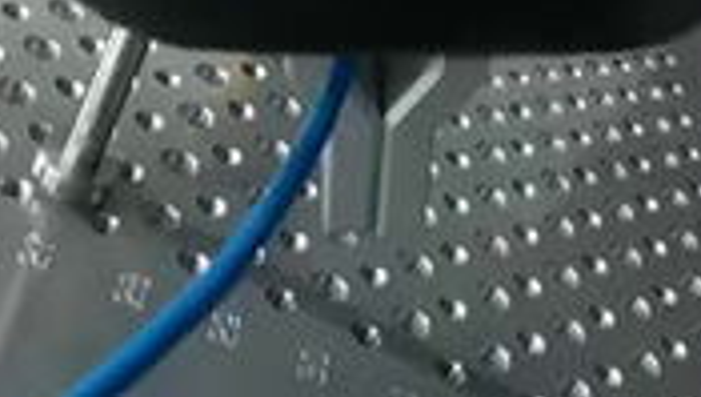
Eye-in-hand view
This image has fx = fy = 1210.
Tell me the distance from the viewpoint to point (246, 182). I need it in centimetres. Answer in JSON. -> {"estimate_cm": 28.1}
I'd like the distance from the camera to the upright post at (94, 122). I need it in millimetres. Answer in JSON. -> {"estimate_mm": 242}
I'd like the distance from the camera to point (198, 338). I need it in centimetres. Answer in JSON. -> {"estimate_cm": 23.7}
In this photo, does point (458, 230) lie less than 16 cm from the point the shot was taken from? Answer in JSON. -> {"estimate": false}
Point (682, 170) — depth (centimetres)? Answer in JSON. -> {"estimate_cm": 38.0}
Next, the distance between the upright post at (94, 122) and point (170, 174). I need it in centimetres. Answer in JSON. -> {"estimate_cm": 3.1}
